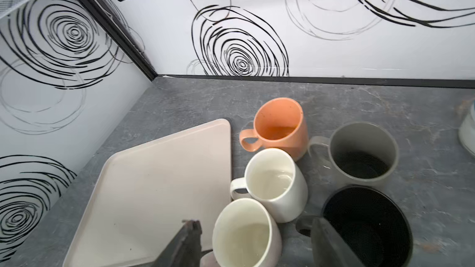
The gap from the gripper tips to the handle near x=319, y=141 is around 23.3 cm.
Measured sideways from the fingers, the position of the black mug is 16.3 cm right.
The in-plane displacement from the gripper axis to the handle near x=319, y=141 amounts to 9.7 cm right and 8.8 cm down.
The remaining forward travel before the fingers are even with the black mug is 13.3 cm.
